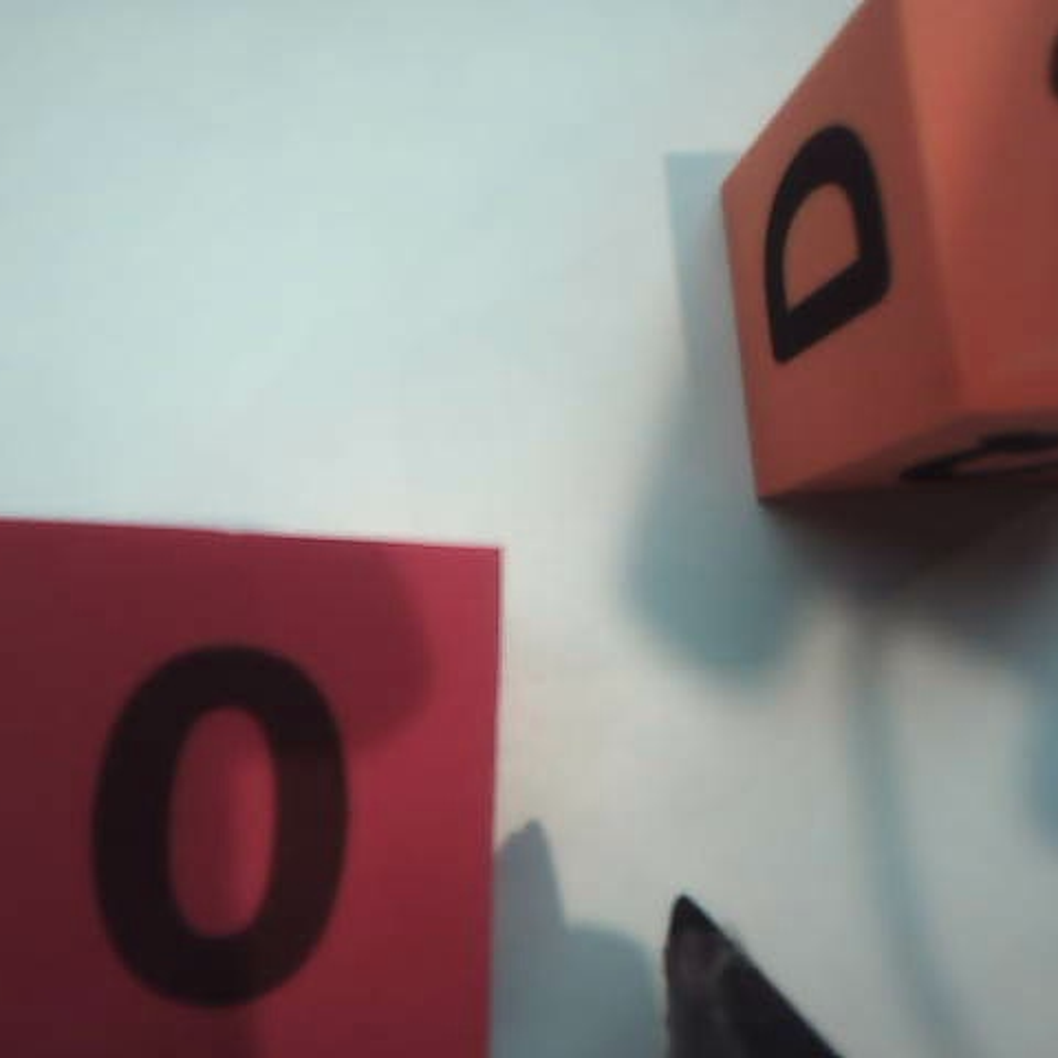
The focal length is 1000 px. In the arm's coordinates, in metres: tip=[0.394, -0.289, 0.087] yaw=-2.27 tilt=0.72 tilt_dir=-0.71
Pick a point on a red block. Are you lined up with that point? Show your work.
Red block: pixel (223, 750)
Going straight down, the gripper lands at: (308, 932)
Gap right in the picture: about -0.009 m
Gap up in the picture: about 0.016 m
Picture right, in the arm's axes = (cos(yaw), sin(yaw)) = (cos(-2.27), sin(-2.27)) = (-0.644, -0.765)
Picture up, in the arm's axes = (-sin(yaw), cos(yaw)) = (0.765, -0.644)
Move = gap right * picture right + gap up * picture up = -0.009 * (-0.644, -0.765) + 0.016 * (0.765, -0.644) = (0.018, -0.003) m
Goal = tip + move = (0.394, -0.289) + (0.018, -0.003) = (0.412, -0.292) m
Length of the move = sqrt(0.018^2 + (-0.003)^2) = 0.018 m
Lined up (within 0.02 m)? 0.018 < 0.02, so yes
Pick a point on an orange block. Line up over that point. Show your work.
Orange block: pixel (909, 208)
Going straight down, the gripper lands at: (308, 932)
Gap right in the picture: about 0.061 m
Gap up in the picture: about 0.075 m
Picture right, in the arm's axes = (cos(yaw), sin(yaw)) = (cos(-2.27), sin(-2.27)) = (-0.644, -0.765)
Picture up, in the arm's axes = (-sin(yaw), cos(yaw)) = (0.765, -0.644)
Move = gap right * picture right + gap up * picture up = 0.061 * (-0.644, -0.765) + 0.075 * (0.765, -0.644) = (0.018, -0.095) m
Goal = tip + move = (0.394, -0.289) + (0.018, -0.095) = (0.412, -0.384) m
Length of the move = sqrt(0.018^2 + (-0.095)^2) = 0.097 m
Lined up before the move (within 0.02 m)? 0.097 >= 0.02, so no
